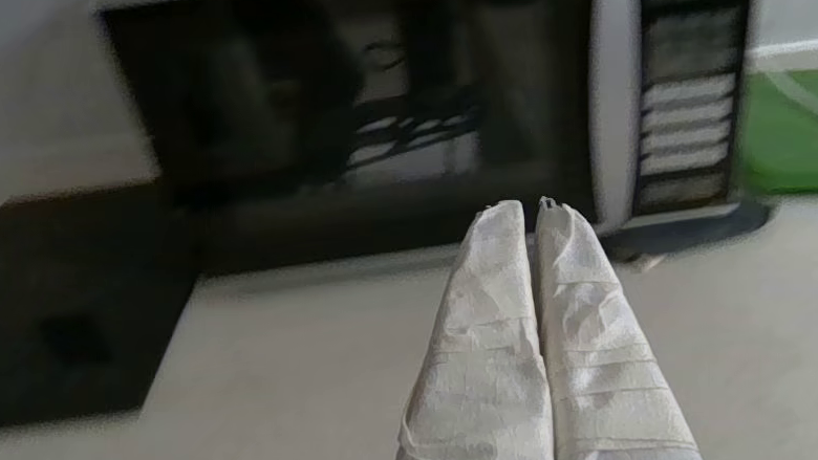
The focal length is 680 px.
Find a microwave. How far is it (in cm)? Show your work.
Location: (417, 52)
Endpoints: (129, 99), (749, 33)
Span in pixels = sqrt((749 - 129)**2 + (99 - 33)**2) = 624 px
True span ~ 47.0 cm
Distance from the camera = focal length * true span / span in pixels = 680 * 47.0 / 624 = 51.2 cm
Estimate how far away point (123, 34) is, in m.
0.478
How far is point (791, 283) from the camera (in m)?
0.554
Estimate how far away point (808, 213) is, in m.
0.630
